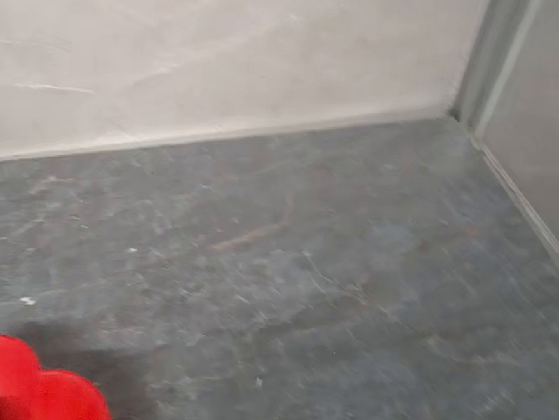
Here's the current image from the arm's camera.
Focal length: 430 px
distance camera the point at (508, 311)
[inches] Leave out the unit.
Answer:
15.1
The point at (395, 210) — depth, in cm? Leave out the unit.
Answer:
45.5
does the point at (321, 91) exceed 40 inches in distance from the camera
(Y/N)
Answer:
N
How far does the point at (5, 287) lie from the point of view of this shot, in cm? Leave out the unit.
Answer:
37.0
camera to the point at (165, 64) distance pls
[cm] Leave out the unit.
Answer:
49.0
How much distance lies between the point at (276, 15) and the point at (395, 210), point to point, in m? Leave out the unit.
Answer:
0.232
